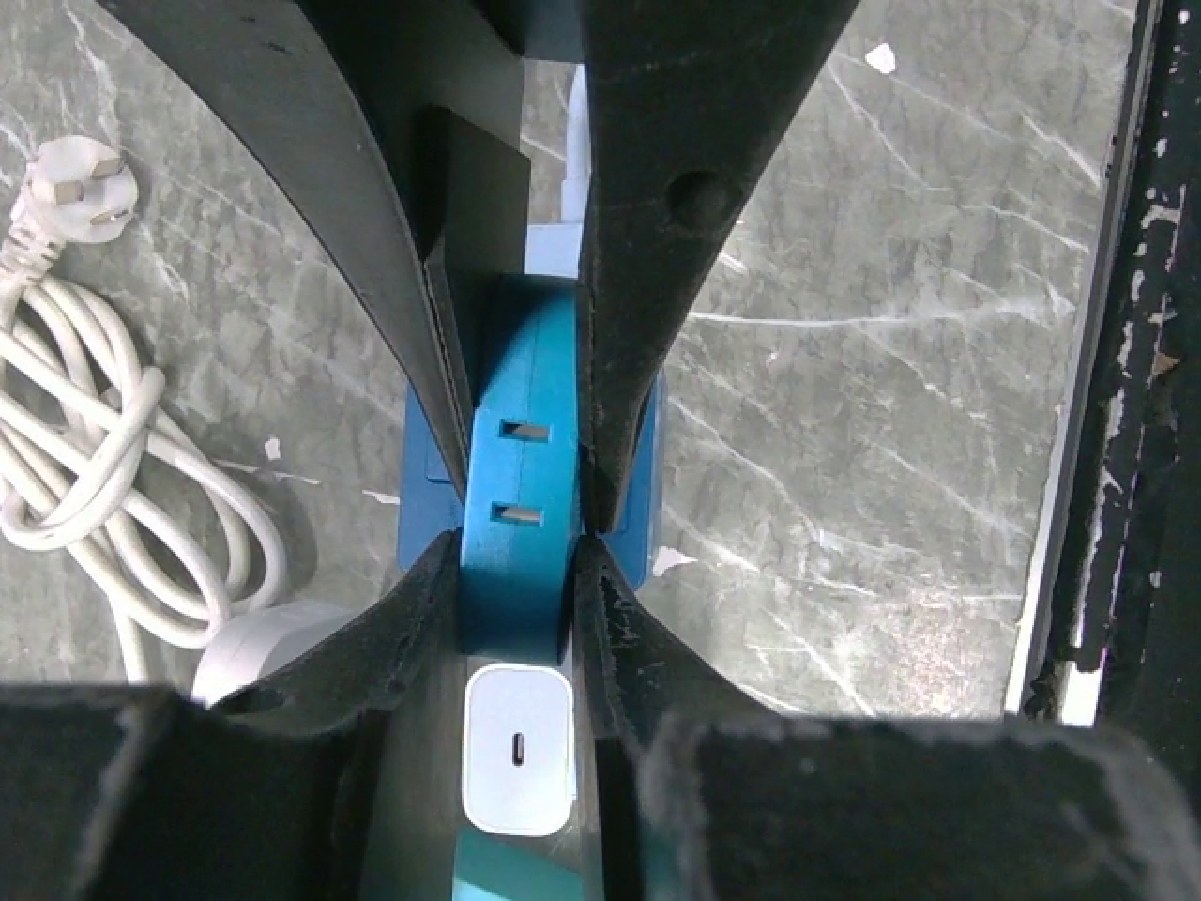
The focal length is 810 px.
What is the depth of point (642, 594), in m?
0.267
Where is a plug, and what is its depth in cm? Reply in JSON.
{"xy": [79, 186], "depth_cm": 26.8}
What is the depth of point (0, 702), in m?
0.034
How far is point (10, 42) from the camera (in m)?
0.316
